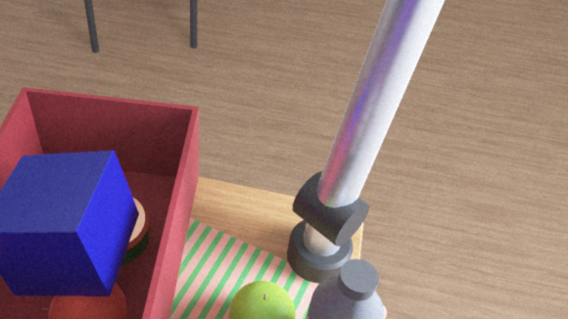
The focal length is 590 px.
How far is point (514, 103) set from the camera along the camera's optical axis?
2.256 m

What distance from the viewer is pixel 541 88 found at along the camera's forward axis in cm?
233.3

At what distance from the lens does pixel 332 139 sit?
2.022 metres

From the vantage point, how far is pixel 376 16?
101.17 inches

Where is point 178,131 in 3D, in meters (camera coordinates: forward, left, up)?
(0.667, 0.121, 0.032)

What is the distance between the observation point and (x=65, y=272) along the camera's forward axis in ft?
1.623

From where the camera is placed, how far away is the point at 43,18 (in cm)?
232.6

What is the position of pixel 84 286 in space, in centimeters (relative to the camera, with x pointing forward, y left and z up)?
(50.5, 17.5, -11.1)

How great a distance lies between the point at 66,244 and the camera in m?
0.469

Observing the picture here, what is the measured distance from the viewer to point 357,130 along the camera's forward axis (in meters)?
0.522

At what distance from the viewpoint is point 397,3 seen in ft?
1.493

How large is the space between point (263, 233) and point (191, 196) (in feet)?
0.311

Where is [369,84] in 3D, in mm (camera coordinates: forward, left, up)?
(497, -71, 62)
